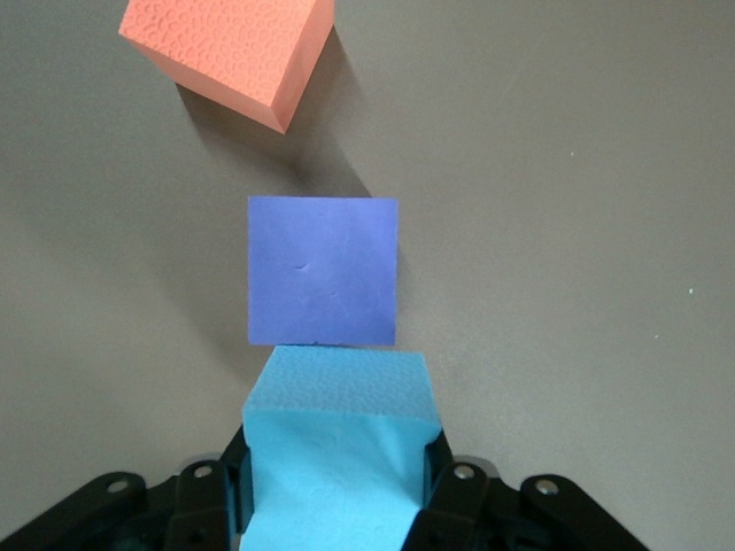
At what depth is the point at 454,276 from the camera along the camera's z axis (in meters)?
0.248

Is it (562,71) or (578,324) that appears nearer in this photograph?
(562,71)

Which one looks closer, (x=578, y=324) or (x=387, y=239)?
(x=387, y=239)

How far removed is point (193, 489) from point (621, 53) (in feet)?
0.918

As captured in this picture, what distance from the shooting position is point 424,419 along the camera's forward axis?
0.422 feet

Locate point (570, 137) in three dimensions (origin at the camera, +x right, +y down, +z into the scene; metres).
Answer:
(0.109, -0.078, 0.242)

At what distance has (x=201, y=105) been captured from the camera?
22.2 centimetres

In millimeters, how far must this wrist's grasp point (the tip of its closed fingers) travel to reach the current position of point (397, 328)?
96

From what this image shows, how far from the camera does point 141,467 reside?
0.815ft

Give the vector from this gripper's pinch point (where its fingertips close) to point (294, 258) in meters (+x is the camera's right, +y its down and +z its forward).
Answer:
(-0.021, -0.071, 0.015)

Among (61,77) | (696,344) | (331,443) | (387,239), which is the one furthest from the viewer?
(696,344)

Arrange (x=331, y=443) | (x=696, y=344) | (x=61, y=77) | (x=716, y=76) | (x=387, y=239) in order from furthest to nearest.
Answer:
1. (x=696, y=344)
2. (x=716, y=76)
3. (x=61, y=77)
4. (x=387, y=239)
5. (x=331, y=443)

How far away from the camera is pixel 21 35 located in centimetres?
21.0

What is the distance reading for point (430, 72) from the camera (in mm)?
230

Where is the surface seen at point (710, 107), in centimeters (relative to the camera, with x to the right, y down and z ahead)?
(18.9, -9.6, 24.6)

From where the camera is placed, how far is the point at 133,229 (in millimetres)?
229

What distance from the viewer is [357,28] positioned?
223 millimetres

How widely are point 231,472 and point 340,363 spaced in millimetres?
50

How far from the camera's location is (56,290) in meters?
0.230

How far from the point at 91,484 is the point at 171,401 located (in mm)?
146

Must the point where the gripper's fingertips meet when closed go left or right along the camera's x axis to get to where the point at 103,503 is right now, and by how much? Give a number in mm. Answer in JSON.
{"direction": "left", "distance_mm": 50}

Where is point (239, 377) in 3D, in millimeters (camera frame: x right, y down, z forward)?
(-73, 53, 246)

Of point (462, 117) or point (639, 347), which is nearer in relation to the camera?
point (462, 117)

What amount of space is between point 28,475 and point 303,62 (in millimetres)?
263

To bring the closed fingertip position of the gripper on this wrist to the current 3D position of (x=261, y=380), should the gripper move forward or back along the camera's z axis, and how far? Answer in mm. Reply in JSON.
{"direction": "back", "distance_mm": 24}

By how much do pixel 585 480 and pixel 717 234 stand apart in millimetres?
167

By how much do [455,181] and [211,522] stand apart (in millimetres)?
198
